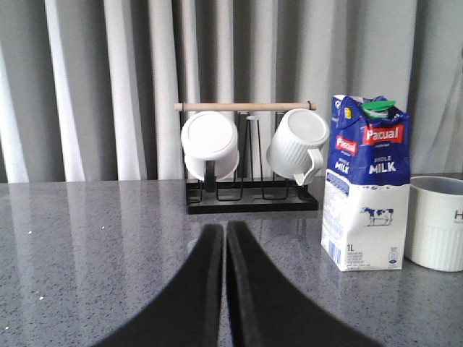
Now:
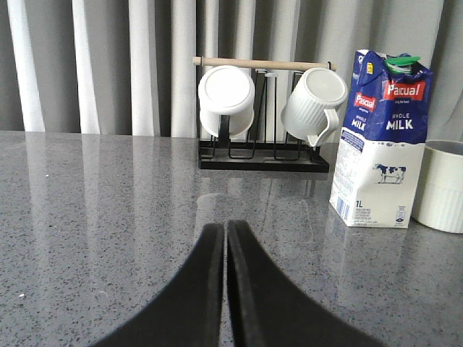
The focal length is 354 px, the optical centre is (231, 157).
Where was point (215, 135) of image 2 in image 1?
[202, 179]
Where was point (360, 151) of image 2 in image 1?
[346, 194]
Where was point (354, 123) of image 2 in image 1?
[337, 165]
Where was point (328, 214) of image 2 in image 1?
[320, 258]
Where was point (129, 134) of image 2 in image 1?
[115, 178]
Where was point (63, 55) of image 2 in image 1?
[45, 104]
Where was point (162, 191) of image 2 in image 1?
[149, 243]
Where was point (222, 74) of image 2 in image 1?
[204, 119]
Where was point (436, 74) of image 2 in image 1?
[414, 105]
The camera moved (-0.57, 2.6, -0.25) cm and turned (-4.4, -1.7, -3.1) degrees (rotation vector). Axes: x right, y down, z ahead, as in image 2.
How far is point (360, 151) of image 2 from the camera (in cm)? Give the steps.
Match in image 1: (346, 194)
Lens distortion: small
Without the rotation = (346, 194) rotated by (4.4, 1.7, 3.1) degrees = (356, 173)
Parallax in y = 173 − 151 = 22 px
Pixels from centre = 173 − 157 = 16 px
Depth = (focal length × move down − pixels from centre × move ahead) ÷ parallax = (354 × 2.6 − 16 × (-0.25)) ÷ 22 = (920.4 − (-4)) ÷ 22 = 924.4 ÷ 22 = 42.0 cm
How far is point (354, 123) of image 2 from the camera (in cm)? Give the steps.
Match in image 1: (337, 165)
Lens distortion: small
Without the rotation = (337, 165) rotated by (4.4, 1.7, 3.1) degrees = (349, 144)
Parallax in y = 144 − 123 = 21 px
Pixels from centre = 144 − 157 = -13 px
Depth = (focal length × move down − pixels from centre × move ahead) ÷ parallax = (354 × 2.6 − (-13) × (-0.25)) ÷ 21 = (920.4 − 3.25) ÷ 21 = 917.15 ÷ 21 = 43.7 cm
